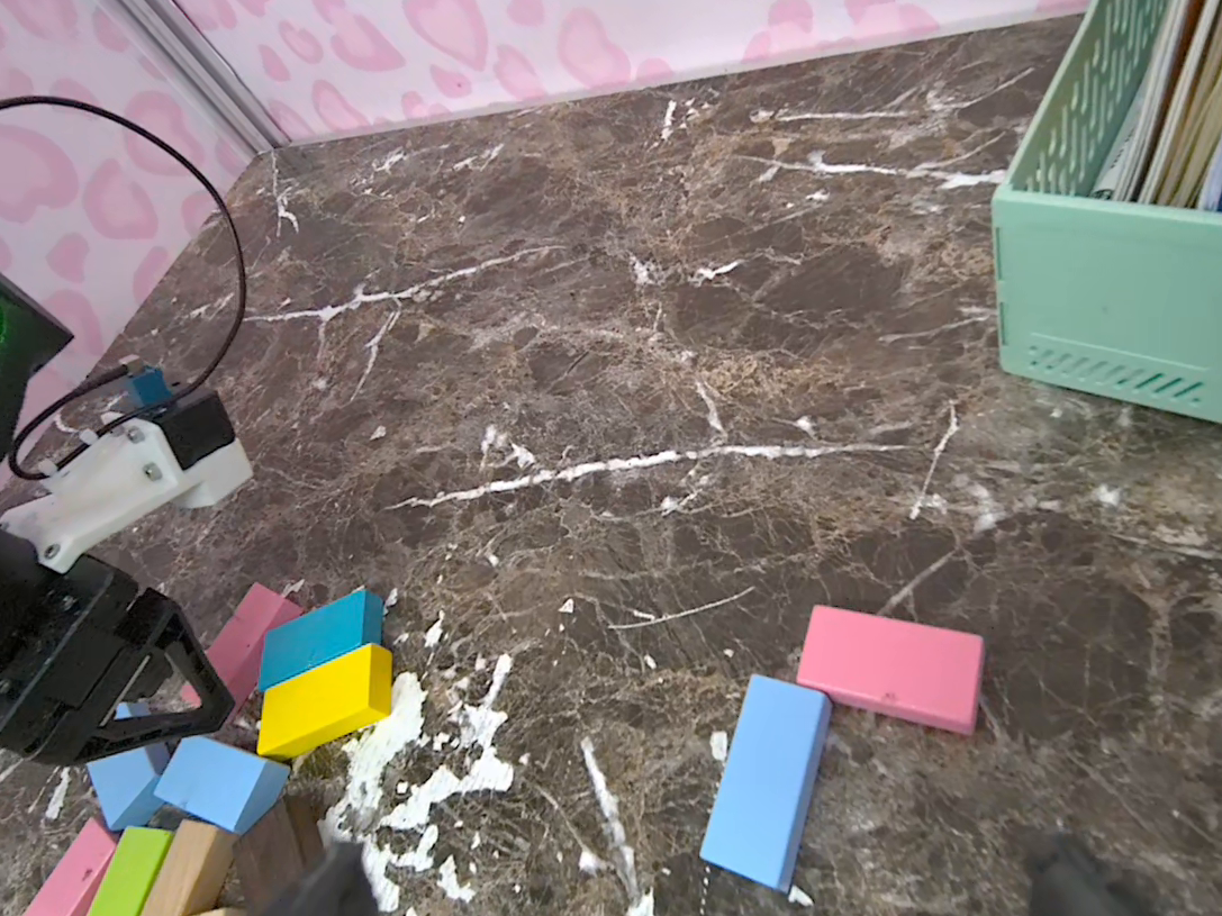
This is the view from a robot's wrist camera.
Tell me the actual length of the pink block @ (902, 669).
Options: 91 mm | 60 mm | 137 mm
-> 60 mm
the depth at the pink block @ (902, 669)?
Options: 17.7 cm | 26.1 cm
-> 26.1 cm
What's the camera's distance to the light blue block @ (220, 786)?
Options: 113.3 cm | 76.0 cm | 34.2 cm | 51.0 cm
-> 34.2 cm
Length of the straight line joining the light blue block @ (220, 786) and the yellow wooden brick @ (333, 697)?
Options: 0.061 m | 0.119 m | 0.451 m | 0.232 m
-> 0.061 m
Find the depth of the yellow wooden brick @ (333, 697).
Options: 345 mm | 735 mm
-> 345 mm
